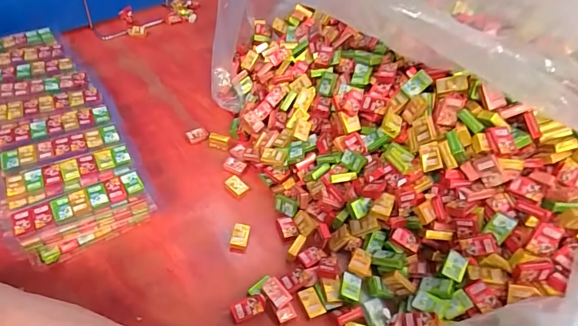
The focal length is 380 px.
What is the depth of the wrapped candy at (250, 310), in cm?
33.0
